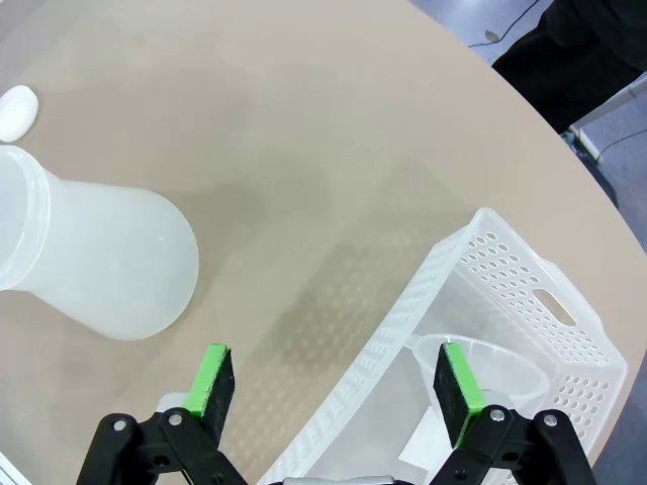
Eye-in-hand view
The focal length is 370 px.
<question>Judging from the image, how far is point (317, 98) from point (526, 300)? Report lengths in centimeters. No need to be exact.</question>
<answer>Straight line: 24 centimeters.</answer>
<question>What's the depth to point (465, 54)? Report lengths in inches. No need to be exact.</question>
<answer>Estimated at 13 inches.</answer>
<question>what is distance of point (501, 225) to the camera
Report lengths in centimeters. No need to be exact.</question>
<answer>It's 21 centimeters away.</answer>
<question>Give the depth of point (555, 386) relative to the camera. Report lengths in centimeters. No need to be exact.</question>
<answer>Maybe 29 centimeters.</answer>
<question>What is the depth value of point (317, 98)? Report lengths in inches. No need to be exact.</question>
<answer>Roughly 11 inches.</answer>
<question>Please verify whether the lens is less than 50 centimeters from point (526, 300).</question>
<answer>Yes</answer>
